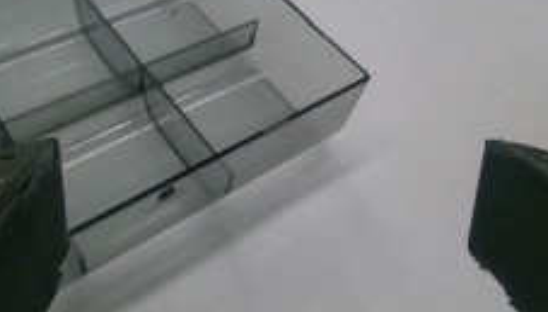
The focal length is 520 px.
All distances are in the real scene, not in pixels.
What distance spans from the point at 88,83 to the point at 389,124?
0.139m

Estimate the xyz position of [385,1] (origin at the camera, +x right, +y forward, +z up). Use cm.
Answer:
(6.2, 30.8, 8.8)

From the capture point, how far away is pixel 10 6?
0.214m

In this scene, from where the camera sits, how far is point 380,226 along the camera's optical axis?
0.217 metres

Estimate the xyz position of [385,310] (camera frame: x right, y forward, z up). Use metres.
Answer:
(0.040, 0.196, -0.056)

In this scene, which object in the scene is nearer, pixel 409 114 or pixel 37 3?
pixel 37 3

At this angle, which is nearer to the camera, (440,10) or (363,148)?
(363,148)

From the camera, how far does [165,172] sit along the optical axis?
0.206 meters

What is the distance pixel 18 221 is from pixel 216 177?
10.4 cm

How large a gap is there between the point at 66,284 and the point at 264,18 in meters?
0.138

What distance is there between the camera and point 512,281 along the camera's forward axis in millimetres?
93

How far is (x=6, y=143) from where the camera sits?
183 mm

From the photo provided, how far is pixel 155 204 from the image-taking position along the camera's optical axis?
16.0cm

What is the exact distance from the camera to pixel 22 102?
0.210m

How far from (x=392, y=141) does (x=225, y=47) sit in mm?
87

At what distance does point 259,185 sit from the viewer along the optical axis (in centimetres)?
21.6

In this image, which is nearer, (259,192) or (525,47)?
(259,192)

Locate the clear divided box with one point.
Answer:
[54, 100]
